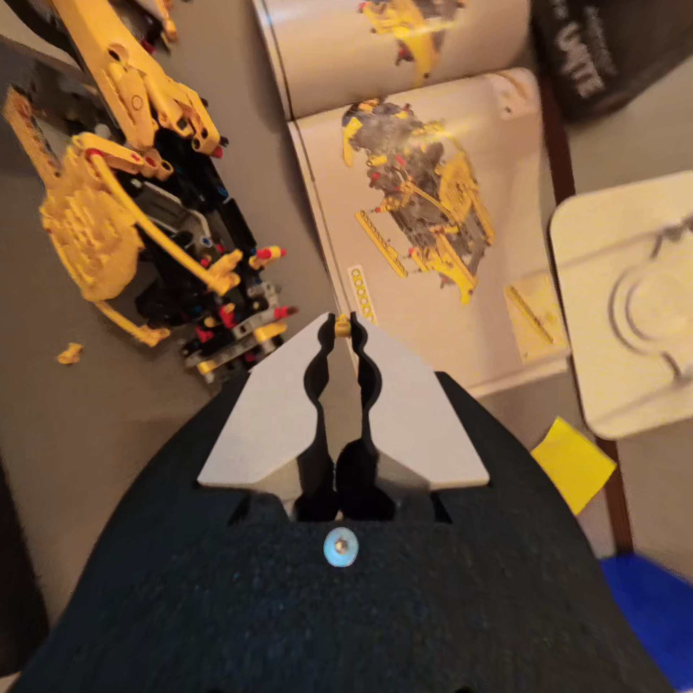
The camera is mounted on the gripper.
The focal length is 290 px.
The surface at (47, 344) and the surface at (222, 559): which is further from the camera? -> the surface at (47, 344)
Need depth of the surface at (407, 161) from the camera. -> ~0.225 m
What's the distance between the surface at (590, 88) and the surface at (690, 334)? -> ~0.235 m
